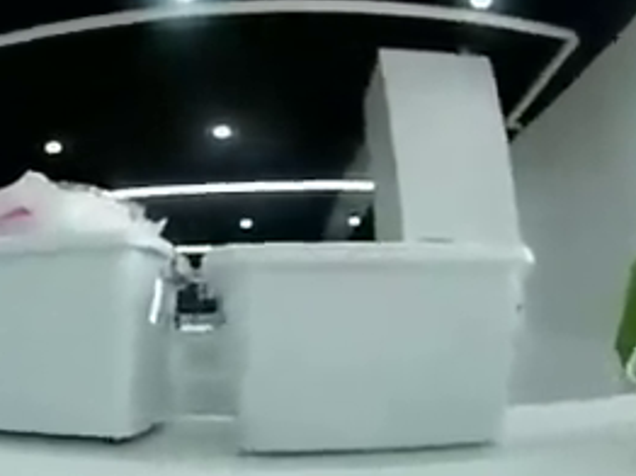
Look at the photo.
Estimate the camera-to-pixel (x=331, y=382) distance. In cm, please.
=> 56.5 centimetres
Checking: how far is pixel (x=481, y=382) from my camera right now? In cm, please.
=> 58.3 centimetres
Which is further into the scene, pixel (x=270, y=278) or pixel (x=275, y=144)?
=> pixel (x=275, y=144)
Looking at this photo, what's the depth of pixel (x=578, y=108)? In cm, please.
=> 330.7 centimetres
